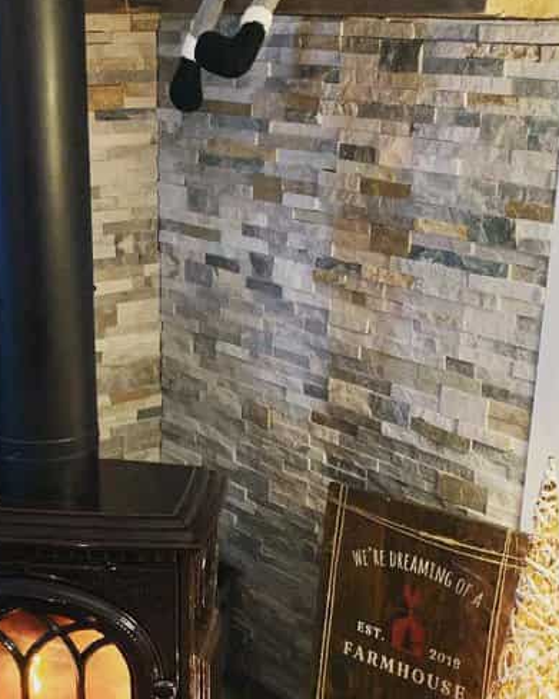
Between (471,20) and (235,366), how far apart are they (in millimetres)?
939

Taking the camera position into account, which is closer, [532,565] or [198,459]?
[532,565]

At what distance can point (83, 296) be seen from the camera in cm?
205

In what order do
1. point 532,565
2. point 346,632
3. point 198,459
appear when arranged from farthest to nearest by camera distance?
point 198,459 > point 346,632 > point 532,565

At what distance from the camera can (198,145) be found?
2.78m

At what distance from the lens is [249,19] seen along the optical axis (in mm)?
2323

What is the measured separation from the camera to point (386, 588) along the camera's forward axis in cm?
239

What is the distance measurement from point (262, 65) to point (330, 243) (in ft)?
1.25

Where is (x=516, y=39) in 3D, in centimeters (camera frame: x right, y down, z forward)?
(37, -48, 211)

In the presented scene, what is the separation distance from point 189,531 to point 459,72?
0.89m

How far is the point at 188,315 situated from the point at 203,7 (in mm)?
715

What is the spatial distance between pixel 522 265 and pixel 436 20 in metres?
0.43

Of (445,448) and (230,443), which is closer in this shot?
(445,448)

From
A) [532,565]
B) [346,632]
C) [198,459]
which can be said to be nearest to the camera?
[532,565]

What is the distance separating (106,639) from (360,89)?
43.1 inches

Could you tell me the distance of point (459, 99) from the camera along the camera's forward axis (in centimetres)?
221

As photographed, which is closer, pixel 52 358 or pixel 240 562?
pixel 52 358

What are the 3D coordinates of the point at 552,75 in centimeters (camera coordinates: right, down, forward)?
(42, -42, 208)

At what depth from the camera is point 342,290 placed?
8.20 ft

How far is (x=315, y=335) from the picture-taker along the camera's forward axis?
2.58 metres

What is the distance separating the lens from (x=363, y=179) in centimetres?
240

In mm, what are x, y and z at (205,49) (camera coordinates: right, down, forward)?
(-138, -540, 2373)

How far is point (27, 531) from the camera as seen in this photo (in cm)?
194
